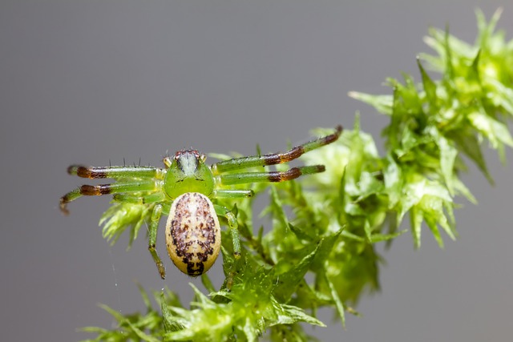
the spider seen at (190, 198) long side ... 1.1 centimetres
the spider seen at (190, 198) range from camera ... 3.9 centimetres
